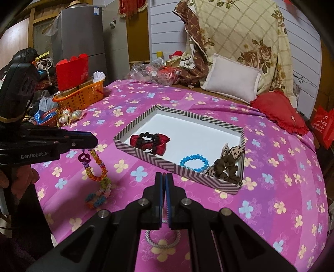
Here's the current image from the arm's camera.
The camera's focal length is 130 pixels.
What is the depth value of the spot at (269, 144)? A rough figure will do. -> 0.33 meters
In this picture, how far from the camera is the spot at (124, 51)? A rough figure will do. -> 1.29 meters
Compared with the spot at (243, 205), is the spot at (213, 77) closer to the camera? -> no
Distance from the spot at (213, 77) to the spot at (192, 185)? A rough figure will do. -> 0.85 meters
